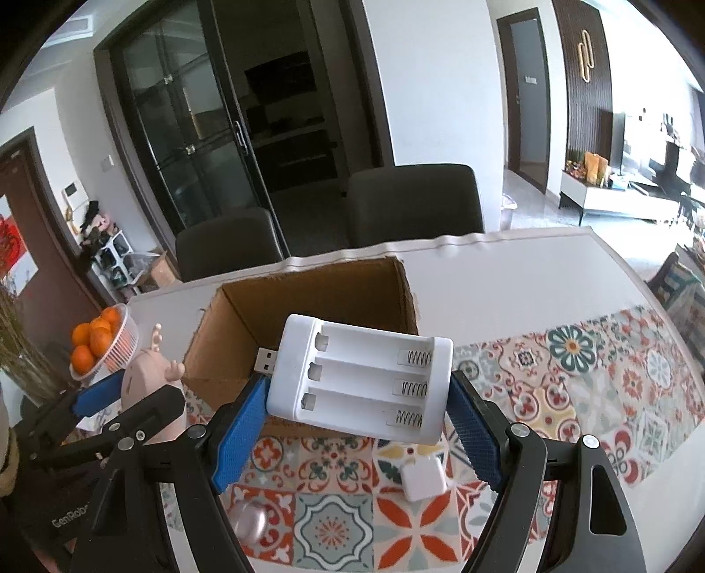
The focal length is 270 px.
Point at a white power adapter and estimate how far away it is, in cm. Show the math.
Location: (348, 378)
Opposite edges: (343, 432), (359, 327)
Size in the image = √((359 − 343)² + (432 − 327)²) = 106 px
True size ≈ 4.5 cm
Depth = focal length × true size / size in the image = 270 × 4.5 / 106 = 11.5 cm
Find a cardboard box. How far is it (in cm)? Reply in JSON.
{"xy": [246, 317], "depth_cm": 35.9}
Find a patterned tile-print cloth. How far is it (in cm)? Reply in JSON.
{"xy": [353, 476], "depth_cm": 26.9}
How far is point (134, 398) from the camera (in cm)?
11.5
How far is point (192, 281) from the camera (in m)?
0.663
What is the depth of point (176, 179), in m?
1.299
